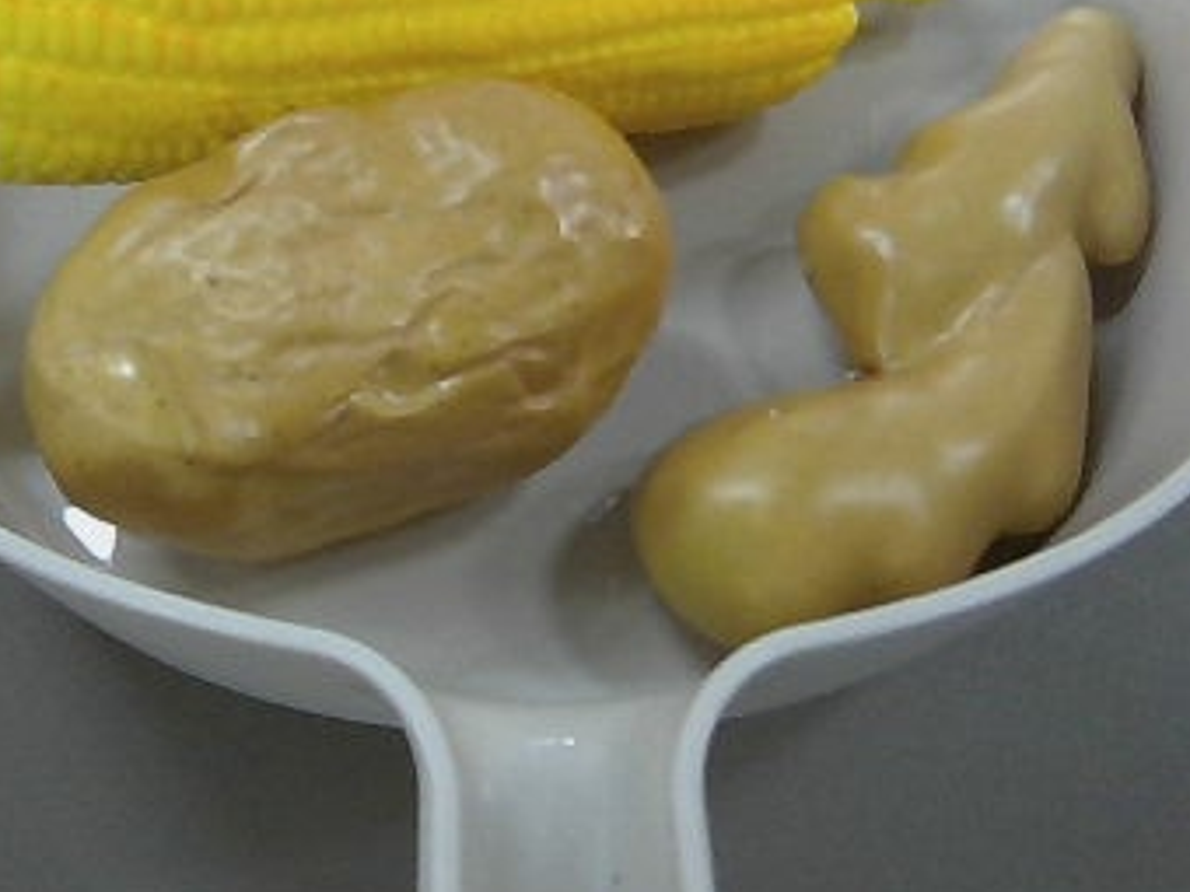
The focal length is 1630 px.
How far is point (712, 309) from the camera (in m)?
0.26
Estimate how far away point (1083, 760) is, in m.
0.26
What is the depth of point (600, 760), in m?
0.17
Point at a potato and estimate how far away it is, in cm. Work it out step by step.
Location: (348, 323)
Edges: (32, 427), (664, 209)
Apparent size = sqrt((664 - 32)**2 + (427 - 209)**2) = 669 px
Physical size ~ 8.6 cm
Depth = focal length * physical size / apparent size = 1630 * 8.6 / 669 = 21.0 cm
